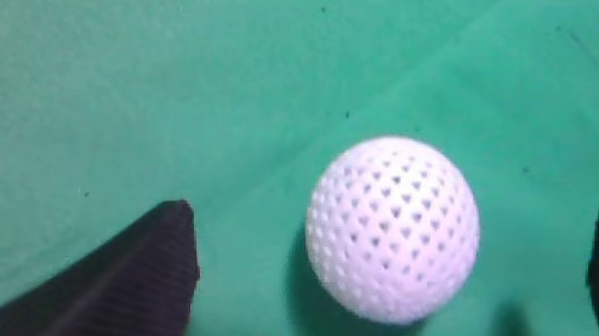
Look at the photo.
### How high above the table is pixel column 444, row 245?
0.039 meters

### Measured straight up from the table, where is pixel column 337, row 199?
0.037 meters

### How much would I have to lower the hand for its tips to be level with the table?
0.044 meters

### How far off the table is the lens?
0.164 meters

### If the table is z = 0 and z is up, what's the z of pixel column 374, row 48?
0.000 meters

